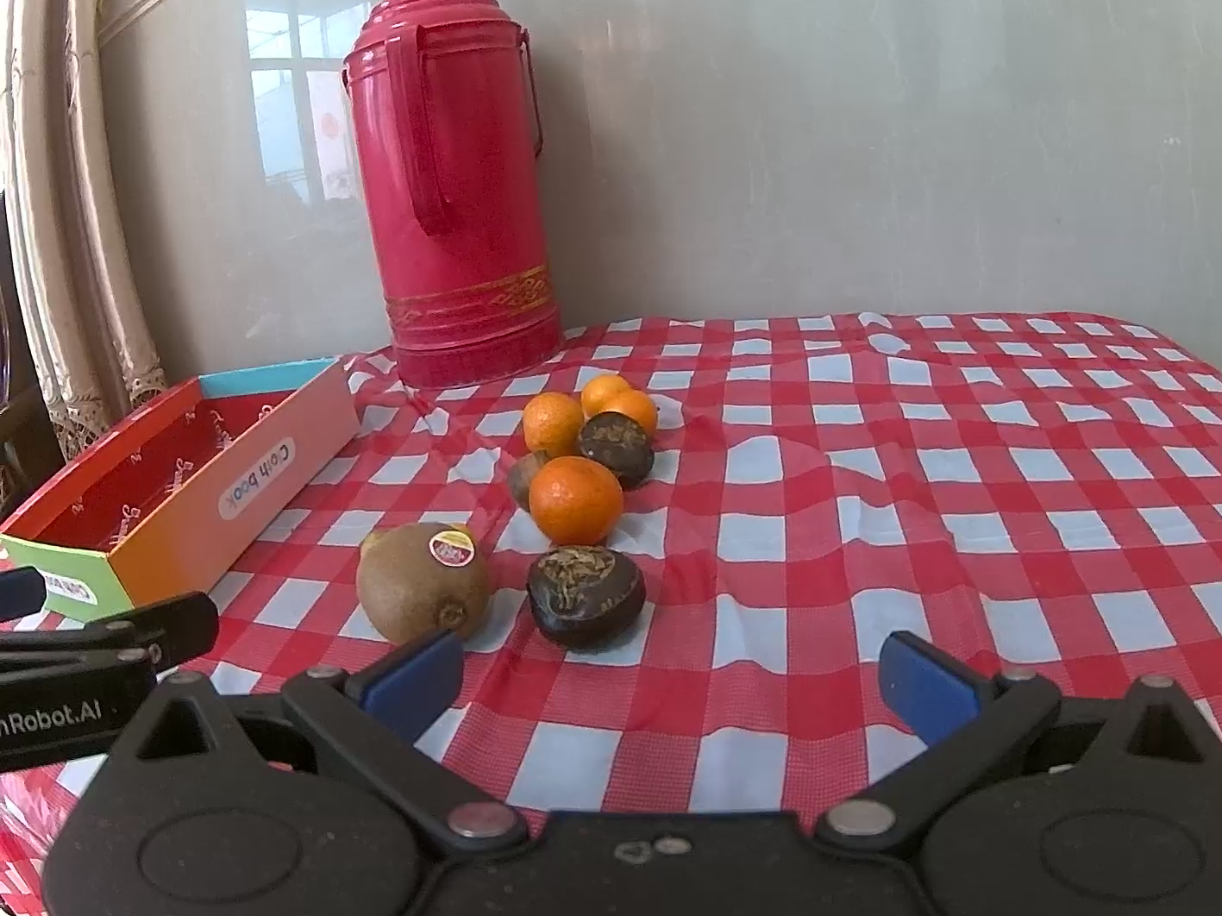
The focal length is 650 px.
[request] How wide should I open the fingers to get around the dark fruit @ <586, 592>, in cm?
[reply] My estimate is 4.2 cm.
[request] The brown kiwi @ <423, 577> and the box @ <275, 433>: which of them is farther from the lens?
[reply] The box is further.
